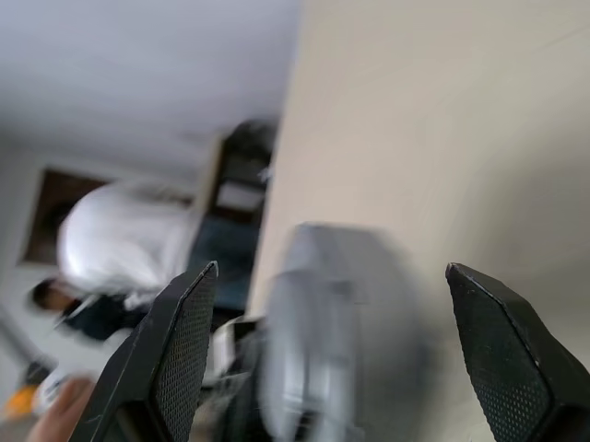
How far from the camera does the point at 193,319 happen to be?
8.0cm

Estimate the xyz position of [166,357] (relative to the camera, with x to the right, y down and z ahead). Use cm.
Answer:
(-2.2, 2.5, 6.5)

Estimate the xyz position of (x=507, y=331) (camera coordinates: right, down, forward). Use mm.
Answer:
(44, 23, 73)

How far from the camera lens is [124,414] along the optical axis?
0.056 m

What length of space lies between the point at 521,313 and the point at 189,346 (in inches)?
2.72

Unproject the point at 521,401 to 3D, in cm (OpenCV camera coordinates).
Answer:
(4.4, 3.5, 6.8)

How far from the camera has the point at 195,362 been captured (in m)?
0.081

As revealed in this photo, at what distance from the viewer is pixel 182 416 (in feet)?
0.233

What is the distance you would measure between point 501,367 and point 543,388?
14 mm

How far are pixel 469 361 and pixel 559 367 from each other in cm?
2.8

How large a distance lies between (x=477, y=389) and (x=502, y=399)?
0.011 meters

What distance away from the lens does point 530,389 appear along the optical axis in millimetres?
65

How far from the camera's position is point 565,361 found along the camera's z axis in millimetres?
64

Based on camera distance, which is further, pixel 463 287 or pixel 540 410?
pixel 463 287

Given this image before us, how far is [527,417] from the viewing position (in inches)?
2.62

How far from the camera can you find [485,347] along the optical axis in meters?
0.081

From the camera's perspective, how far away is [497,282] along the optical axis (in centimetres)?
8.6
